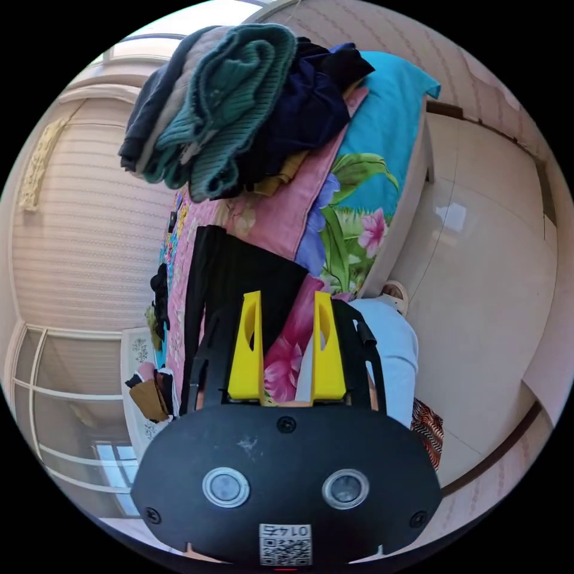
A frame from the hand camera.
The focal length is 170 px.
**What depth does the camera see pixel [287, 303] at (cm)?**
25.0 cm

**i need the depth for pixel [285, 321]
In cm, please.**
26.3 cm

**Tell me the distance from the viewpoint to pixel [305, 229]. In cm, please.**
22.3 cm

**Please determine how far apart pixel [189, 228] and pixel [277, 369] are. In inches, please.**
26.6 in

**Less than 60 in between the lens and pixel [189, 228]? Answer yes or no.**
Yes

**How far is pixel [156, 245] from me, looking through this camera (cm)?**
156.4 cm

